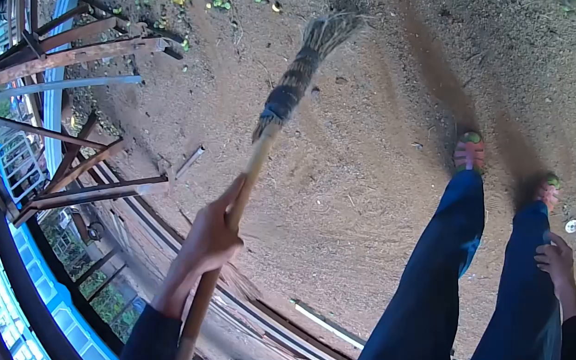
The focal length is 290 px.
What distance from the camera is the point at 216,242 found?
14.40 inches

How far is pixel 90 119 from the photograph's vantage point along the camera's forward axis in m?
2.264

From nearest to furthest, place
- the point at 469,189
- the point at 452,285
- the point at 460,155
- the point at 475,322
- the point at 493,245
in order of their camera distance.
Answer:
the point at 452,285 → the point at 469,189 → the point at 460,155 → the point at 493,245 → the point at 475,322

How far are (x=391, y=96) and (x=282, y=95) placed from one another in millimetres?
473

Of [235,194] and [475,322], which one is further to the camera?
[475,322]

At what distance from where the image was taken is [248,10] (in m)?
0.945

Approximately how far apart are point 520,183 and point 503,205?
106 millimetres

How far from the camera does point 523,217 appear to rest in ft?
2.197

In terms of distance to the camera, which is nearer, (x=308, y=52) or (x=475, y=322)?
(x=308, y=52)

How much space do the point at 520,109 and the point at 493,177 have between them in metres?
0.254

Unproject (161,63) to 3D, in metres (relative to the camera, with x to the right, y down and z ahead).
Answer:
(-0.729, -0.646, 1.389)

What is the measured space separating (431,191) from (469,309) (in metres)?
0.706

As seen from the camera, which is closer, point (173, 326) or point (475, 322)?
point (173, 326)

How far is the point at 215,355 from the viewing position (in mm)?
4944

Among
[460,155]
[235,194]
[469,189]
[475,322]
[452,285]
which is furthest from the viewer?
[475,322]

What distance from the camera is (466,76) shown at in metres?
0.668

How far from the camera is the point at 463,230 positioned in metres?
0.591

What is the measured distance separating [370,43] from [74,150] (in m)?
2.278

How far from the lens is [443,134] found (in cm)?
80.0

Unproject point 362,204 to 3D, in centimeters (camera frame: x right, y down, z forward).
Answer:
(29.8, 10.0, 111.8)

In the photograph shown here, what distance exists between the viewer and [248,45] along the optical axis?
40.72 inches

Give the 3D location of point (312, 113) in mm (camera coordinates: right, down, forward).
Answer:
(88, -249, 1034)

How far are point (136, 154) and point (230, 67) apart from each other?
1390 millimetres
